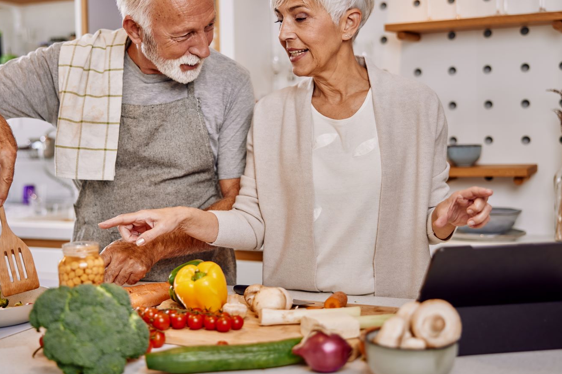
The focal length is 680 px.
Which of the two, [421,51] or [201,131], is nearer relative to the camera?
[201,131]

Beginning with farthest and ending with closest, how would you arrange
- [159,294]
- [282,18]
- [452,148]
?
[452,148], [282,18], [159,294]

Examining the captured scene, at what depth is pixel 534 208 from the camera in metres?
3.07

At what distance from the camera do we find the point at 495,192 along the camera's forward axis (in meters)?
3.14

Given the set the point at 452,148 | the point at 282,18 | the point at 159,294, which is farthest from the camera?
the point at 452,148

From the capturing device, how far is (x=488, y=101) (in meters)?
3.10

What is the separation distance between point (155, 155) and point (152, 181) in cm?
8

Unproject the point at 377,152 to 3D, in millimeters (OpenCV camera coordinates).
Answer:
(248, -89, 1759)

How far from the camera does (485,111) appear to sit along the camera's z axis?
10.2 ft

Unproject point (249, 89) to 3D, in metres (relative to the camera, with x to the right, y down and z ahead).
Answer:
(-0.09, -0.29, 2.02)

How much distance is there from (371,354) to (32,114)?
4.81ft

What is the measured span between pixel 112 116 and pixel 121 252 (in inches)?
17.2

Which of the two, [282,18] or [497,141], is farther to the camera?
[497,141]

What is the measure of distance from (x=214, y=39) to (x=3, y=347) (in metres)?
2.16

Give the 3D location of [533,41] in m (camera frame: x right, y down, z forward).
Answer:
(1.10, -0.64, 3.01)

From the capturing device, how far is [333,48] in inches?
69.1

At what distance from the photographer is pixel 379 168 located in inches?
68.9

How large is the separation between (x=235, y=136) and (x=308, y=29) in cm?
39

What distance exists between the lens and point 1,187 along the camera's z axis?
1.53 metres

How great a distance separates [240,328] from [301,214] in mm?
547

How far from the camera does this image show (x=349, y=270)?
5.72ft

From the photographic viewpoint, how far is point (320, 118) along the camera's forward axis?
1816mm

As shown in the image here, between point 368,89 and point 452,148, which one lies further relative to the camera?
point 452,148
